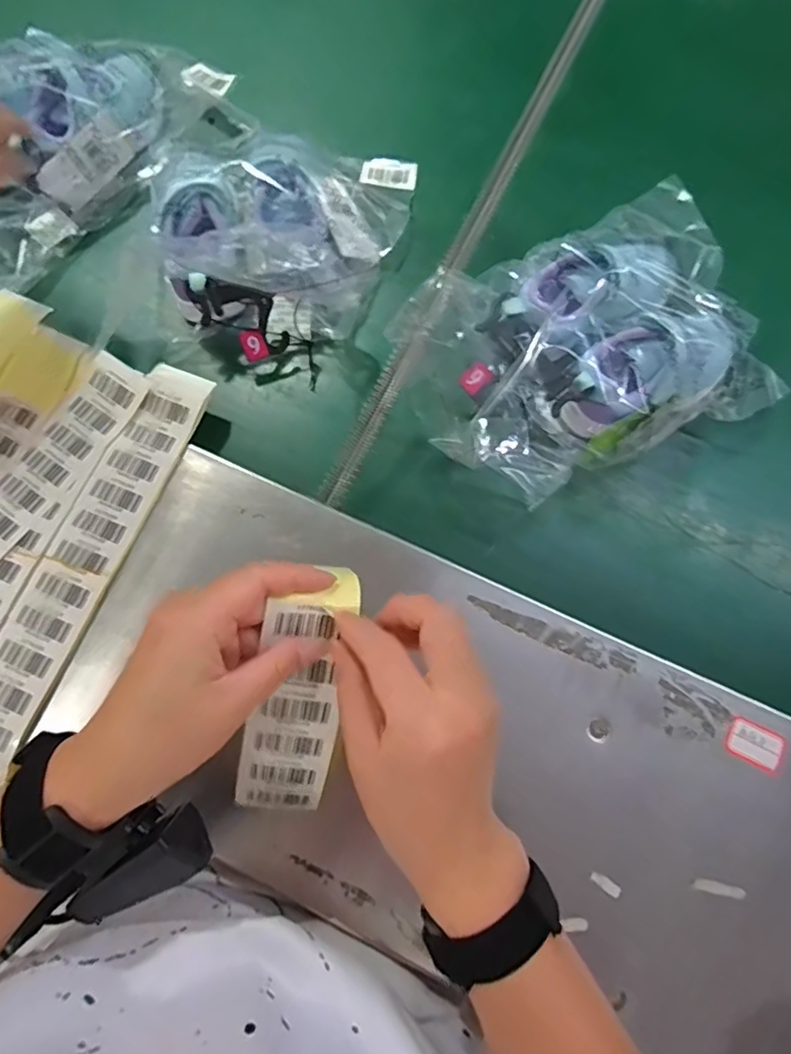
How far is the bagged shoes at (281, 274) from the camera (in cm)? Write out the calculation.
Edges: (123, 254), (370, 306)
True span ≈ 21.5 cm
Apparent span = √((370 - 123)² + (306 - 254)²) = 252 px
Focal length ≈ 580 px
Depth = focal length × true span / apparent span = 580 × 21.5 / 252 = 49.5 cm
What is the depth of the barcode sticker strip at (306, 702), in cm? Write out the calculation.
Edges: (327, 566), (280, 810)
True span ≈ 14.2 cm
Apparent span = √((327 - 280)² + (810 - 566)²) = 248 px
Depth = focal length × true span / apparent span = 580 × 14.2 / 248 = 33.2 cm
